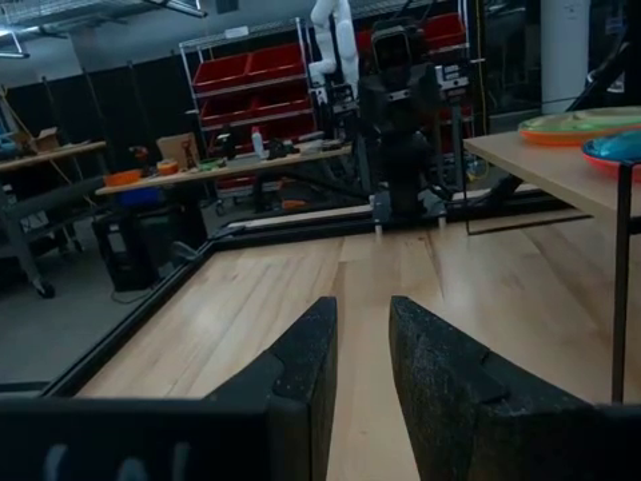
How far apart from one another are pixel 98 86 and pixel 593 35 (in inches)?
181.92

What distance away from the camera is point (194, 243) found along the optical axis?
3.227 metres

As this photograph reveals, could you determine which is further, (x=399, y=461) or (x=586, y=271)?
(x=586, y=271)

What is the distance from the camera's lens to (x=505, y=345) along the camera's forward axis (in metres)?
0.399

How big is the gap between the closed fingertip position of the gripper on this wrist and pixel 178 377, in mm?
394

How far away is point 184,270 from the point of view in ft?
2.352

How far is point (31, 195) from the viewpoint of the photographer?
3.614m

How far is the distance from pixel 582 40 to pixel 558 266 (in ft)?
15.584

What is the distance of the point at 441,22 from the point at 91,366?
3749 millimetres

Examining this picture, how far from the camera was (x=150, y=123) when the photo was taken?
3.752 meters

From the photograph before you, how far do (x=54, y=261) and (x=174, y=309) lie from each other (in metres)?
4.359

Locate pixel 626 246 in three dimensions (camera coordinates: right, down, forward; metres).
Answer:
(0.189, 0.004, 0.260)

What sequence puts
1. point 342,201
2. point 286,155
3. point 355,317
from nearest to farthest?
point 355,317
point 342,201
point 286,155

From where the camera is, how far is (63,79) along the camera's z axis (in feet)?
12.747

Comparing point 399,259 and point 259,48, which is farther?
point 259,48

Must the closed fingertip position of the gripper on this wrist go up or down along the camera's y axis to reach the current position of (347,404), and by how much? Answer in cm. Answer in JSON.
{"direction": "down", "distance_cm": 11.9}

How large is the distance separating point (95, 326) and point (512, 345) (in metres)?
2.882

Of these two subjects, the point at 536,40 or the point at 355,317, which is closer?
the point at 355,317

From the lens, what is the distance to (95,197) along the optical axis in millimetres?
3706

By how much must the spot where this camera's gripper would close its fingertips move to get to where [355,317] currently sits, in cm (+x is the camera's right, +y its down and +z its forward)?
(2.9, 6.9, 39.1)

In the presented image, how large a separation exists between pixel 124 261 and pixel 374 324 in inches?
120.82

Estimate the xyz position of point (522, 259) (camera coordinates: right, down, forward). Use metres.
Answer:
(0.267, 0.026, 0.563)

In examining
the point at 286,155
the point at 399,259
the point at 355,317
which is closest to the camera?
the point at 355,317

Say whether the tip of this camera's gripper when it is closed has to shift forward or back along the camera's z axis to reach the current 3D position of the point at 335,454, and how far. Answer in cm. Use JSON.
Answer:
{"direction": "forward", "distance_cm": 20.7}

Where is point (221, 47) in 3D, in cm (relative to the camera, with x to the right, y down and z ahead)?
(-86.8, -168.8, 380.3)

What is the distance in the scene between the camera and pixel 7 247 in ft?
10.872

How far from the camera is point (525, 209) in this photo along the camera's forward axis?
717 mm
